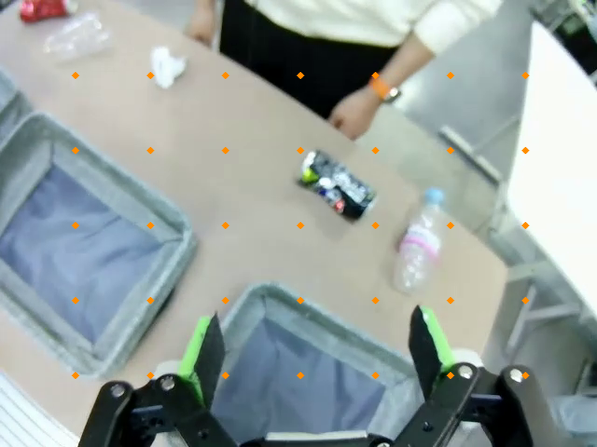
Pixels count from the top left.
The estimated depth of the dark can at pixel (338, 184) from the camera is 46 cm.
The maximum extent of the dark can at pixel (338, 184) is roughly 11 cm.
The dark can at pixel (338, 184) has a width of 6 cm.
